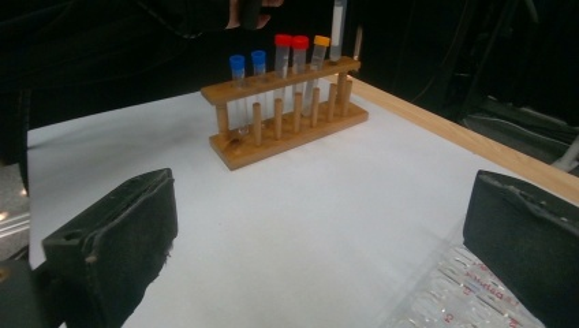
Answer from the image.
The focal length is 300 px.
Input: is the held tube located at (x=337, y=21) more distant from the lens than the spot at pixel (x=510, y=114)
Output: Nope.
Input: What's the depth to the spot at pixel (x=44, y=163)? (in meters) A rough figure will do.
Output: 0.38 m.
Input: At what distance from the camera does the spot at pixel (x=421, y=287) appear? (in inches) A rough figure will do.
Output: 10 in.
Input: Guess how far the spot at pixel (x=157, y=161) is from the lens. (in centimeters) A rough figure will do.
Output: 38 cm.
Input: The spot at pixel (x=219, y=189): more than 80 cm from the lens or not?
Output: Nope.
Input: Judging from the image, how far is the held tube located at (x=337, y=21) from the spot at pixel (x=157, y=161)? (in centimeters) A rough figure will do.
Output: 30 cm.
